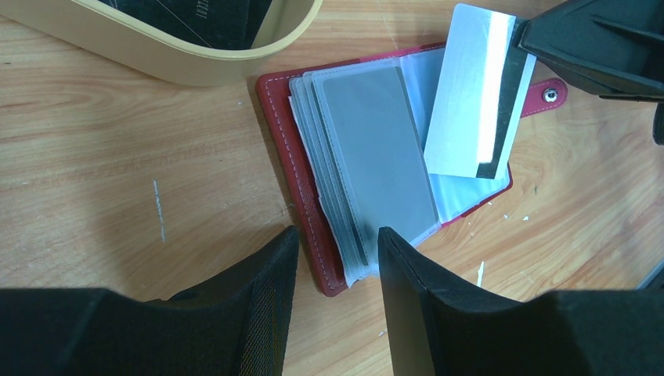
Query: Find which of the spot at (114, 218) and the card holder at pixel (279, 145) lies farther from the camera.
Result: The card holder at pixel (279, 145).
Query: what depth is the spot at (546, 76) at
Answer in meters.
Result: 0.240 meters.
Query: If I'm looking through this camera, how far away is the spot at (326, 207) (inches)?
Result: 5.8 inches.
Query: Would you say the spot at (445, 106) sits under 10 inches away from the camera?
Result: Yes.
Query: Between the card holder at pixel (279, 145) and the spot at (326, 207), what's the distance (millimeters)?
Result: 33 millimeters.
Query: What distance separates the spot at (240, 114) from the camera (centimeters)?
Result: 14.1 centimeters.
